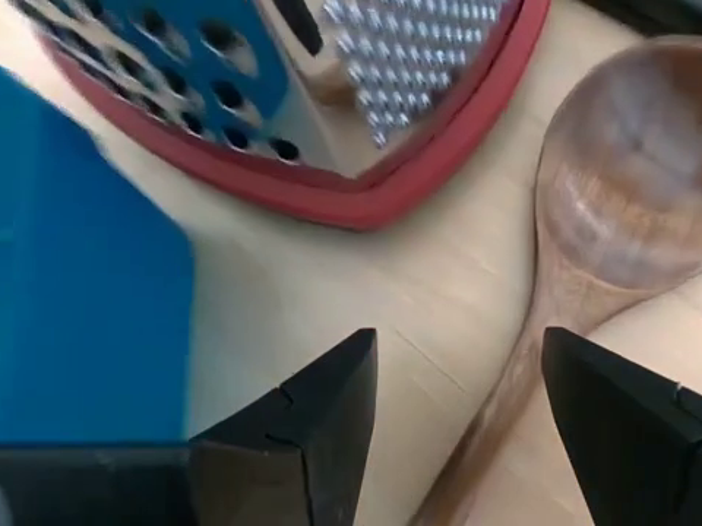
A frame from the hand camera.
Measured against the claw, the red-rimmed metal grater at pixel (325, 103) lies left.
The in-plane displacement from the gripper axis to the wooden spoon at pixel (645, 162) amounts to 5.5 cm right and 3.6 cm up.
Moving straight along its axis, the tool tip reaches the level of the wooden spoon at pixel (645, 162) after 3.9 cm.
